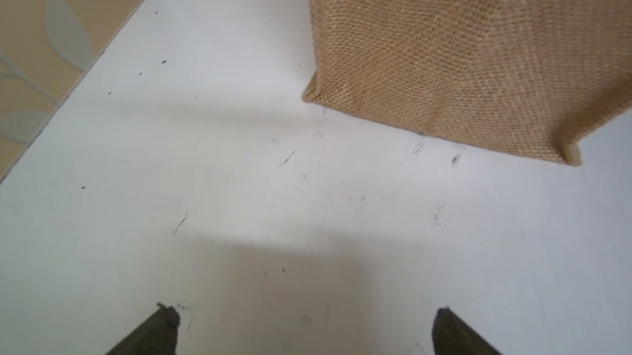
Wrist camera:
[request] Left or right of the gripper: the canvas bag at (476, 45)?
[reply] My answer: right.
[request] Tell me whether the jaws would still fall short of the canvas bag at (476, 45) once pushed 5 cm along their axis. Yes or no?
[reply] Yes.
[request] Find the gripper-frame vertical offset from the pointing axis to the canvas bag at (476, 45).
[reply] Go 8.5 cm up.
